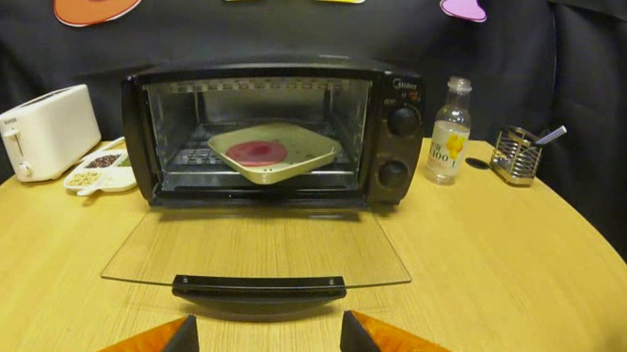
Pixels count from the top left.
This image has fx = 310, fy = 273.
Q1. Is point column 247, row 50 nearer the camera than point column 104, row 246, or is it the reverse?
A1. Point column 104, row 246.

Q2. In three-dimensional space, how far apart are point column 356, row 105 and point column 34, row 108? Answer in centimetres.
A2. 48.1 centimeters.

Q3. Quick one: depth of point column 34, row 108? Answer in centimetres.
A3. 30.6 centimeters.

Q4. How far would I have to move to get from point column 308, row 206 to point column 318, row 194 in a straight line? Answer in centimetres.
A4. 2.0 centimeters.

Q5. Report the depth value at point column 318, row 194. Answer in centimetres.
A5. 34.2 centimeters.

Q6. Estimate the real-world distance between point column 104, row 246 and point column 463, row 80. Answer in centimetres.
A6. 53.1 centimeters.

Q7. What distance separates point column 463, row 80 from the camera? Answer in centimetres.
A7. 38.5 centimeters.

